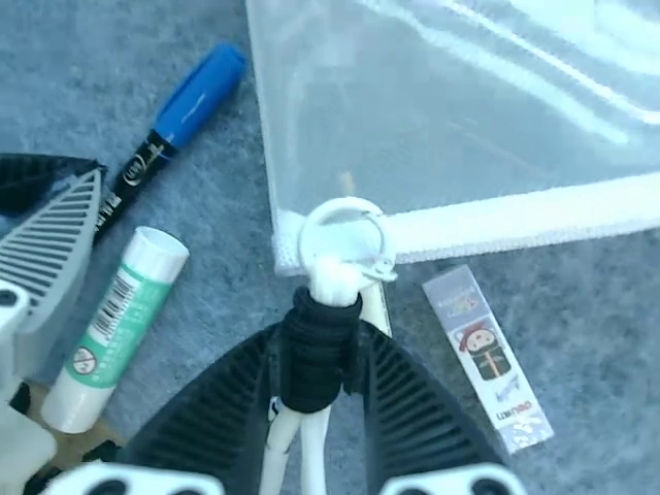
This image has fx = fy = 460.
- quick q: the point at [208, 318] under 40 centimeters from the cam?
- yes
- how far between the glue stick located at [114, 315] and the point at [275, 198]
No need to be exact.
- 7 centimeters
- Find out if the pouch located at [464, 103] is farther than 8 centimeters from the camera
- yes
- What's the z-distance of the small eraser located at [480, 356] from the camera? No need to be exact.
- 15 centimeters
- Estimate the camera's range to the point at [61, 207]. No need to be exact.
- 15 centimeters
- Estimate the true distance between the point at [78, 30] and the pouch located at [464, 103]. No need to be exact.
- 15 centimeters
